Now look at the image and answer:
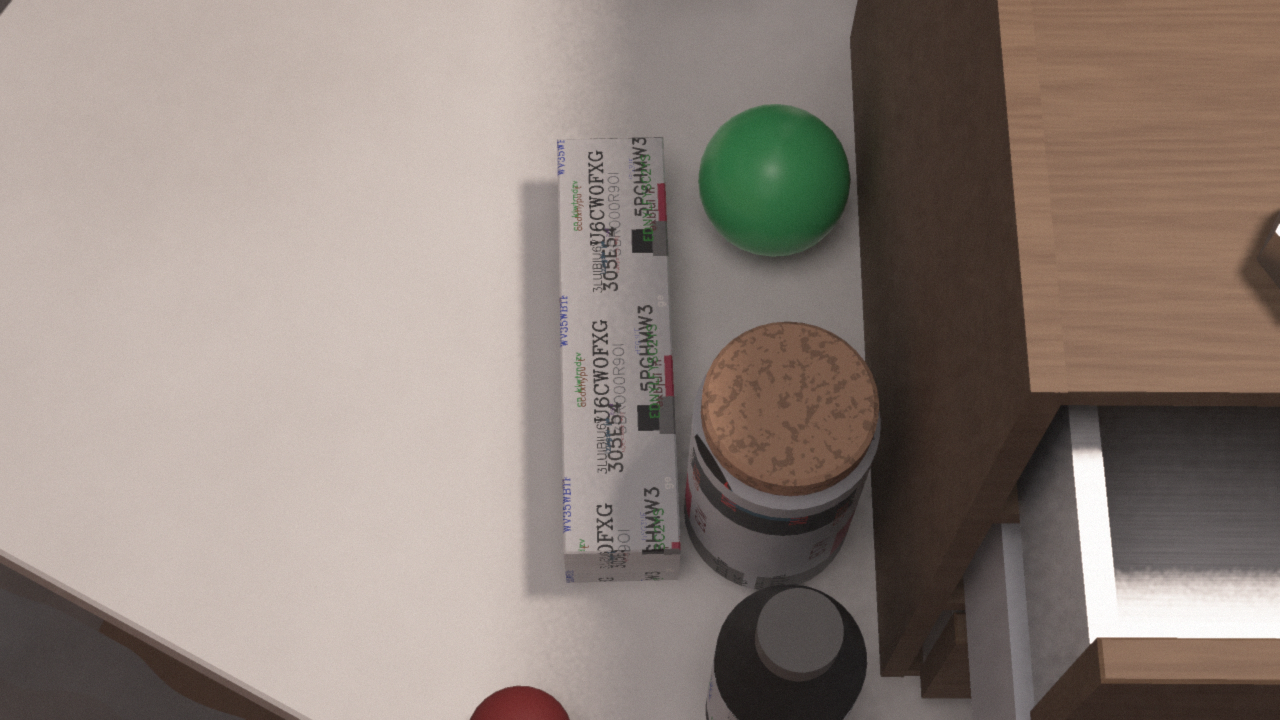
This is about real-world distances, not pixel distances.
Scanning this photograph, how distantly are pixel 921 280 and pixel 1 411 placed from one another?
40.8cm

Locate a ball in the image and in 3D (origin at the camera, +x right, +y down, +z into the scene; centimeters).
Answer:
[774,180], at (5.7, -7.6, 79.6)

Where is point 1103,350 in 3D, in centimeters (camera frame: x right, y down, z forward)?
(12.2, -0.2, 49.7)

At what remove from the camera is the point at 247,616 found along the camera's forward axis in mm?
785

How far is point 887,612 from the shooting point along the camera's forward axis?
757 mm

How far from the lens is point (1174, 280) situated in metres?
0.505

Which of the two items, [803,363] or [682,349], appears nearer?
[803,363]

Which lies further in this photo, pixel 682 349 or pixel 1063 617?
pixel 682 349

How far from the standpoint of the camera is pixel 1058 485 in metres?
0.532

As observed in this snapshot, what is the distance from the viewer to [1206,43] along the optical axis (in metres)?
0.534

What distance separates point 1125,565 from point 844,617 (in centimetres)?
13.9

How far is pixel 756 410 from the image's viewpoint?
683 mm

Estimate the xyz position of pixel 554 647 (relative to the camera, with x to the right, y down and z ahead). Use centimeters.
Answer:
(-3.5, 11.9, 78.1)

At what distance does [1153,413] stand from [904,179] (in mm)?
162

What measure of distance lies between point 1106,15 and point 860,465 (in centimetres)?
21.3

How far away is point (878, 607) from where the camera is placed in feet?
2.572

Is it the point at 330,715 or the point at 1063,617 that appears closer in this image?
the point at 1063,617

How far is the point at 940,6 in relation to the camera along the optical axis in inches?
25.10

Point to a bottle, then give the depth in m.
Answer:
[787, 658], 0.651 m
